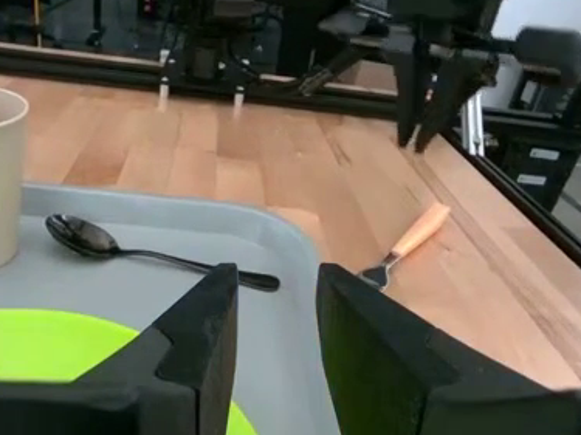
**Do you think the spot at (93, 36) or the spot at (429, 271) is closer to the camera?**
That would be the spot at (429, 271).

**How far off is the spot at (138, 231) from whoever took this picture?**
That's 15.3 in.

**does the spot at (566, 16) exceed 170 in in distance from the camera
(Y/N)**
N

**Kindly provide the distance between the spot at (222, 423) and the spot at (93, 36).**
Close to 143.5 in.

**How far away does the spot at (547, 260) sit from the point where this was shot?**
About 18.8 in.

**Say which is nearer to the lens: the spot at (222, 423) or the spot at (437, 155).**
The spot at (222, 423) is closer to the camera.

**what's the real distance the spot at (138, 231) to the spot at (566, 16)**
124.8 in

